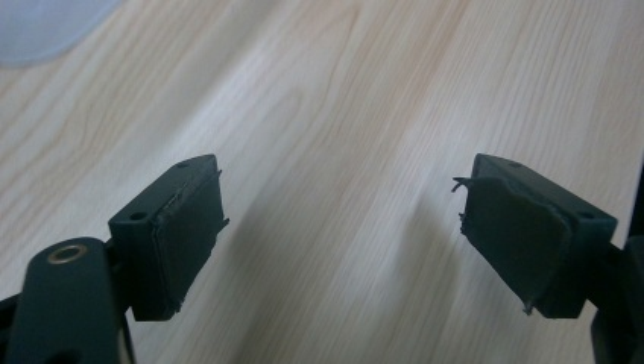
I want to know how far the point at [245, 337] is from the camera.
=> 4.0 inches
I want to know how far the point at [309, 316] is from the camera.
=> 4.1 inches
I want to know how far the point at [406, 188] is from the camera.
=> 4.6 inches
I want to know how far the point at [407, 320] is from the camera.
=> 4.1 inches
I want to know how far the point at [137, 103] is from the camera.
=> 4.9 inches
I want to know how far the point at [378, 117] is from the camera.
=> 4.9 inches
